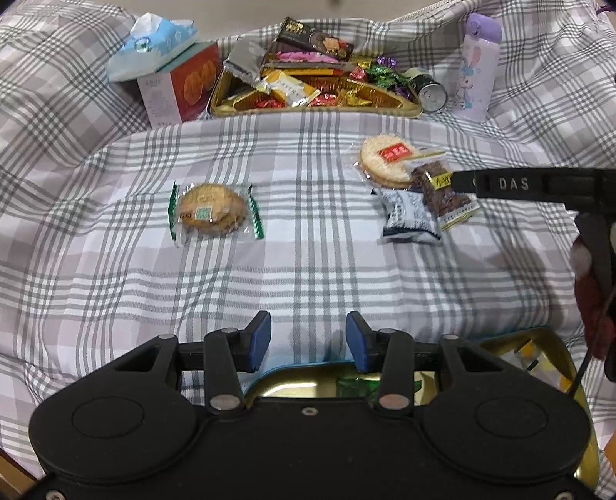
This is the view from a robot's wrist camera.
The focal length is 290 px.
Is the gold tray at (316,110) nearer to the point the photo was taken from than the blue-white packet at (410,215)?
No
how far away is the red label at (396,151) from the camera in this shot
0.286m, roughly.
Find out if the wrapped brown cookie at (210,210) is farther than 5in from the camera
Yes
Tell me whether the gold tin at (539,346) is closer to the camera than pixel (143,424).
No
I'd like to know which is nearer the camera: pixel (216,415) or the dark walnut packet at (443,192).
Pixel (216,415) is the nearer one.
